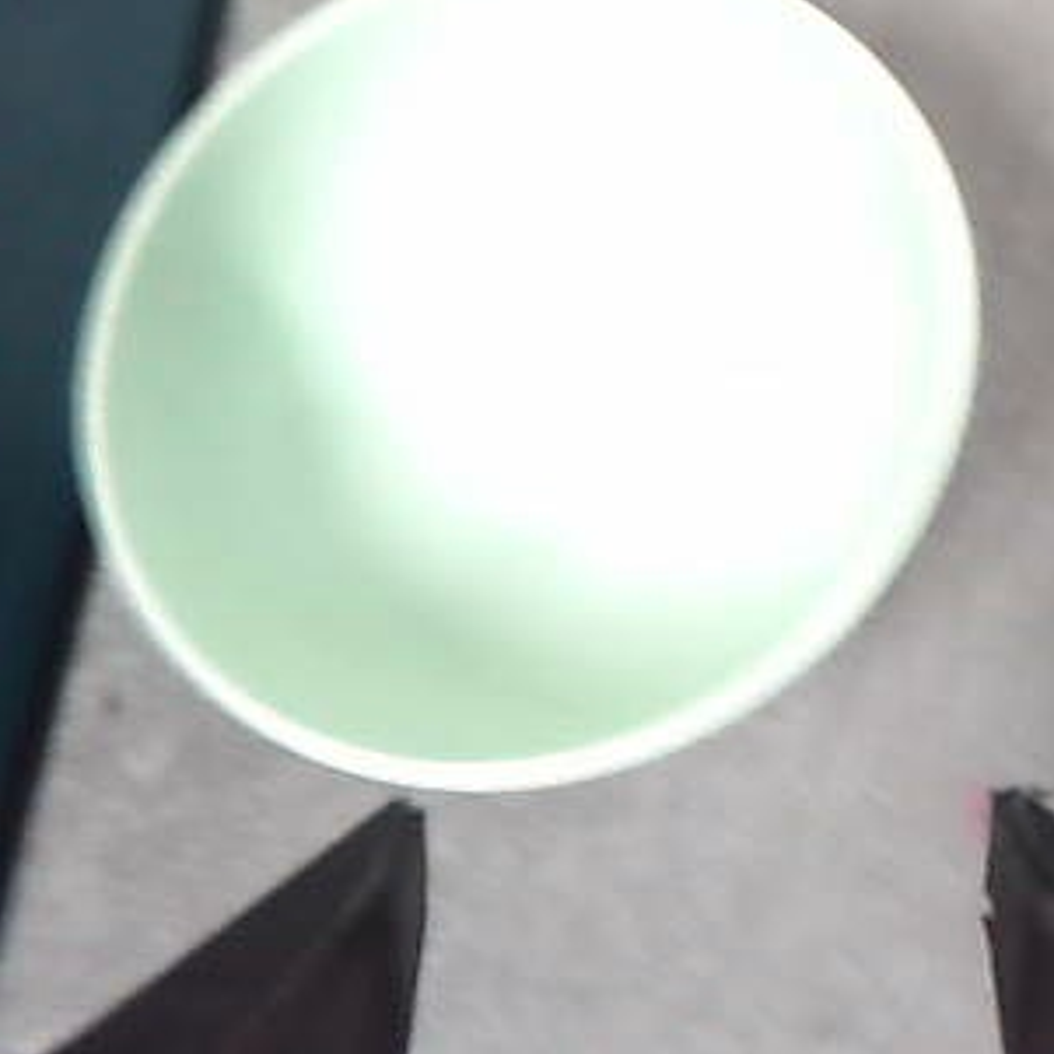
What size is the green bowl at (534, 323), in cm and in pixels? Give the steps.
Physical size ≈ 13.7 cm
Edge pixels: (157, 640), (897, 85)
Size in the image = √((897 - 157)² + (640 - 85)²) = 925 px
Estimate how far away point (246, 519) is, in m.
0.27
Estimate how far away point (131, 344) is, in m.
0.26
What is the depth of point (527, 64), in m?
0.28
